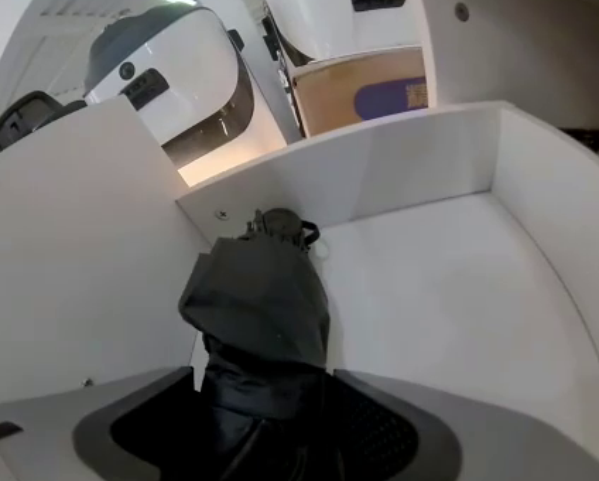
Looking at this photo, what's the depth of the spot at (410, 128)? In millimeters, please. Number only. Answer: 153
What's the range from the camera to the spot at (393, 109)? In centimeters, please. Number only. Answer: 38.5
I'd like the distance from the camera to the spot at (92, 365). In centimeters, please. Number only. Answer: 7.8
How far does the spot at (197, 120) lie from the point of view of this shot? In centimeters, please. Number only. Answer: 56.2
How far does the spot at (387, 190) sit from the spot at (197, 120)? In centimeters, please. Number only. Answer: 62.2
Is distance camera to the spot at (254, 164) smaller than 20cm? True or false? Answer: true
